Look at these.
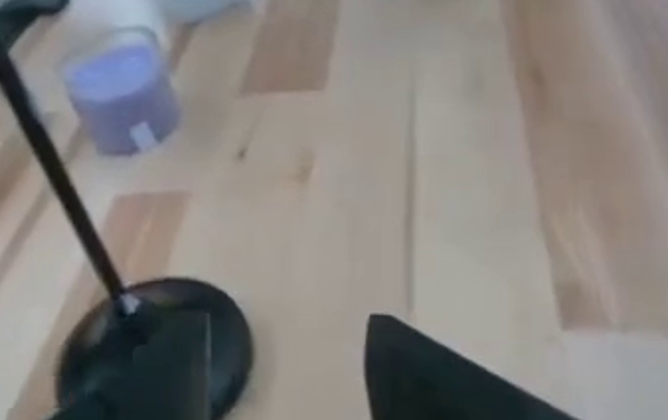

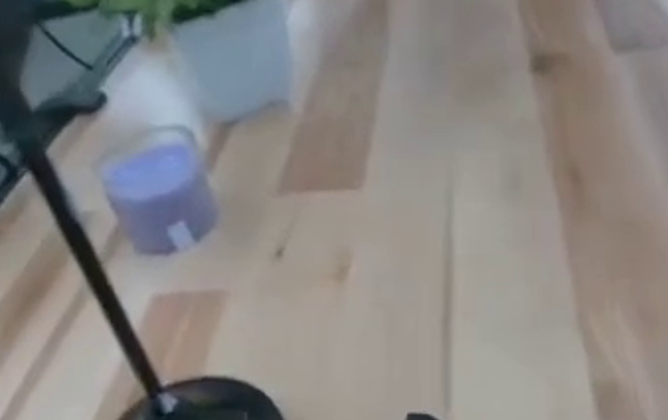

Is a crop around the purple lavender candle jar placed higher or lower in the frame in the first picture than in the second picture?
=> Higher
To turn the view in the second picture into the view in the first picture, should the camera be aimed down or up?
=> Down
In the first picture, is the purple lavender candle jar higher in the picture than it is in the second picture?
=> Yes
